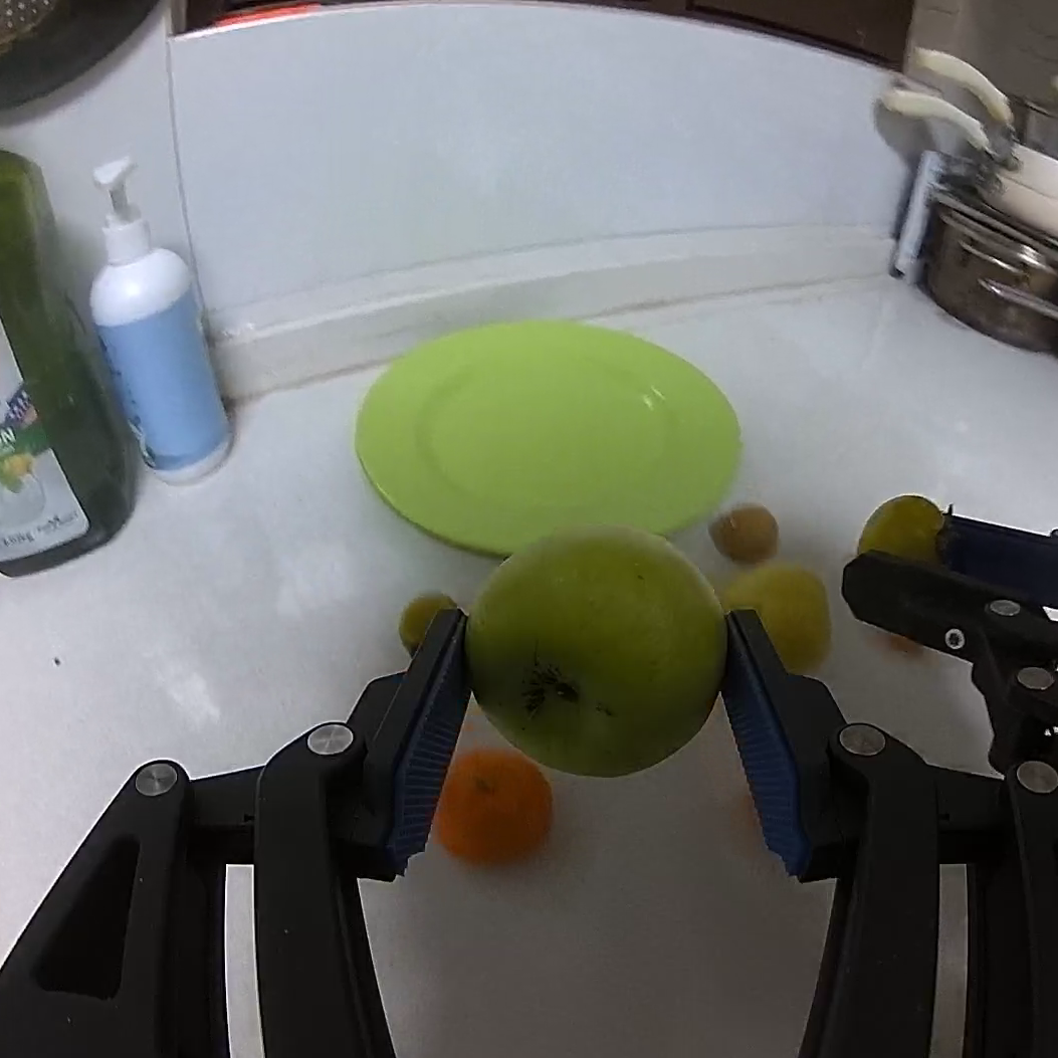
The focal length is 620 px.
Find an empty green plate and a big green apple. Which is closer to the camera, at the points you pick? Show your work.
Empty green plate: pixel (548, 431), depth ≈ 36.9 cm
Big green apple: pixel (598, 653), depth ≈ 9.5 cm
Compare the depths: 9.5 < 36.9
Answer: big green apple
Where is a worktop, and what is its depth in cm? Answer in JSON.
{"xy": [200, 666], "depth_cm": 22.7}
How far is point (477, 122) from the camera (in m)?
0.369
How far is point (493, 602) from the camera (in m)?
0.106
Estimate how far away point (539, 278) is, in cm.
45.6
